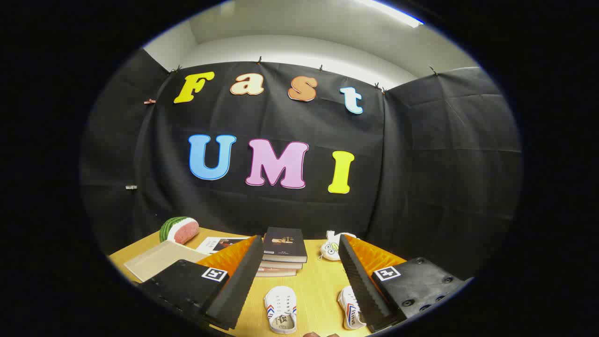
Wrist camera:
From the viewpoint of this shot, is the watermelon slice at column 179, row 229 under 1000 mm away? Yes.
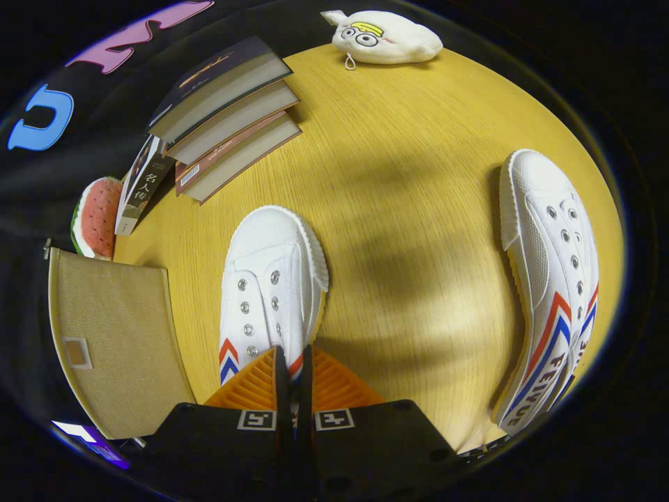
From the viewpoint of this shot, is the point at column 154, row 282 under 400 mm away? Yes.
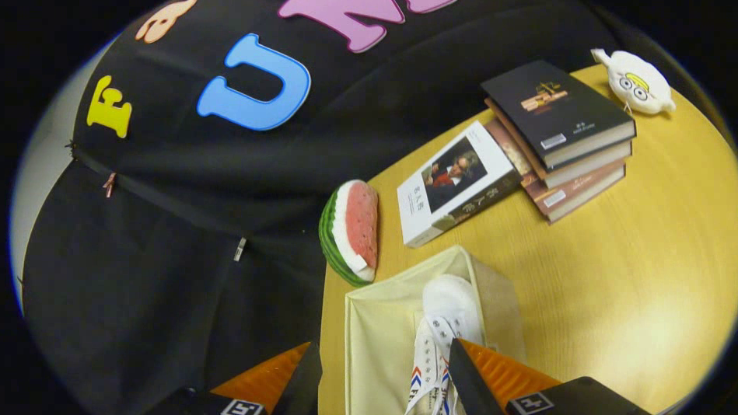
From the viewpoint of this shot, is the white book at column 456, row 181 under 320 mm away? No.
